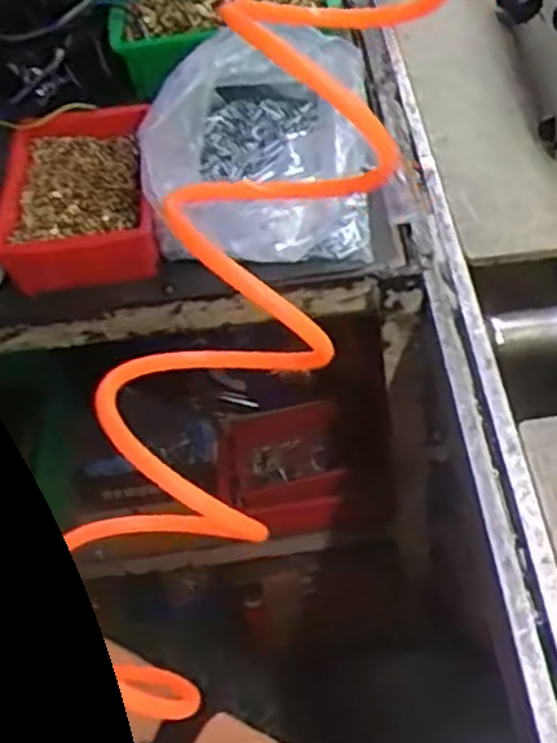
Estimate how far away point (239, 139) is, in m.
0.698
